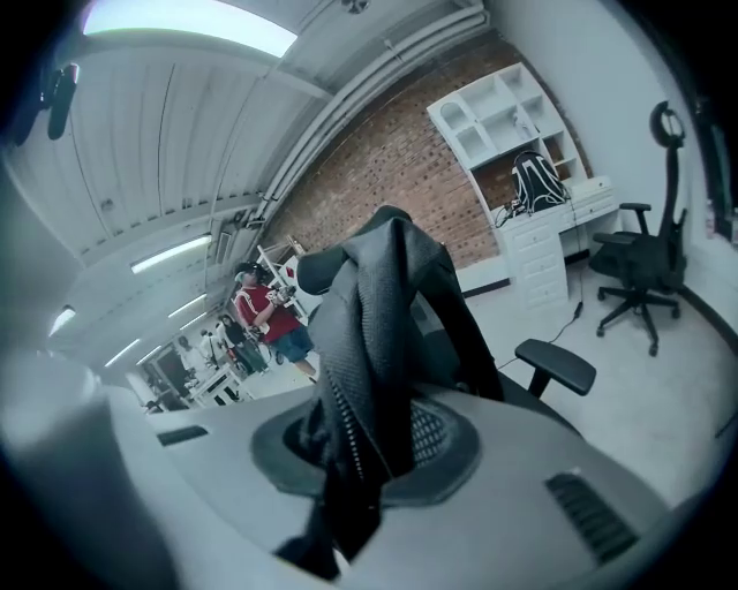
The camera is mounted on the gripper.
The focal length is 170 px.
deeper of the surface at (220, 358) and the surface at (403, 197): surface at (220, 358)
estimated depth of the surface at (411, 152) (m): 1.47
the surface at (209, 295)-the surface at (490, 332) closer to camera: surface at (490, 332)
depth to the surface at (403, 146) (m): 1.46
